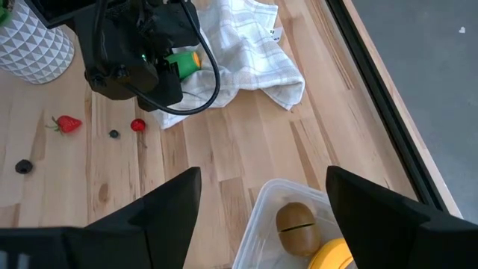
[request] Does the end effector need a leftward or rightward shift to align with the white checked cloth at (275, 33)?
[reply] From what I can see, right.
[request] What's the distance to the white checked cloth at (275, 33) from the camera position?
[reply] The camera is 462mm from the white checked cloth at (275, 33).
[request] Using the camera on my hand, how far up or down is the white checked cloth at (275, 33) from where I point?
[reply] Should be 74mm up.
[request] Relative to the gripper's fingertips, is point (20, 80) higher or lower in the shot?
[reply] In the shot, point (20, 80) appears higher than the gripper's fingertips.
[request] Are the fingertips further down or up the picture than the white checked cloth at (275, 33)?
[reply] In the picture, the fingertips appear further down.
